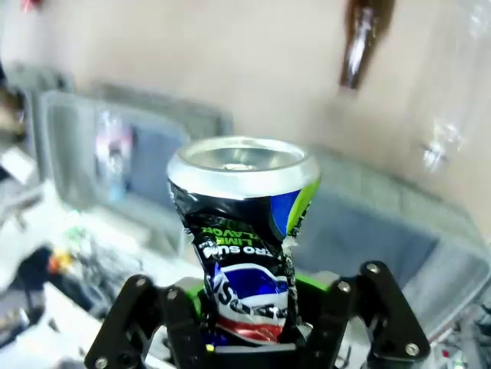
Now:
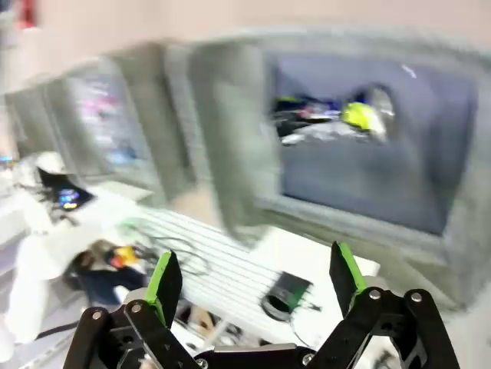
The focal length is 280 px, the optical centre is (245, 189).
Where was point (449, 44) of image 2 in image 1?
[442, 198]
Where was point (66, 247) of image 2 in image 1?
[17, 253]
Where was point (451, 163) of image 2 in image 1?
[413, 267]
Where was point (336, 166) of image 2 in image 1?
[335, 254]
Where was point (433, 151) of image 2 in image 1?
[404, 258]
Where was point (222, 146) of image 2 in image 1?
hidden
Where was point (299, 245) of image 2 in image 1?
hidden
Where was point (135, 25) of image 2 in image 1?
[179, 71]
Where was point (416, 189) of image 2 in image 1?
hidden
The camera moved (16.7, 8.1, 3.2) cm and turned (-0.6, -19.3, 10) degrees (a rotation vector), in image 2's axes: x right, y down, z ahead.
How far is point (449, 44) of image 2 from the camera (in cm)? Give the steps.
Same point in image 1: (442, 198)
Lens distortion: too large to triangulate
Estimated depth ≈ 16.9 cm
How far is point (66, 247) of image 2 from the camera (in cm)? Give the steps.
Same point in image 1: (17, 253)
Lens distortion: too large to triangulate
Estimated depth ≈ 68.2 cm
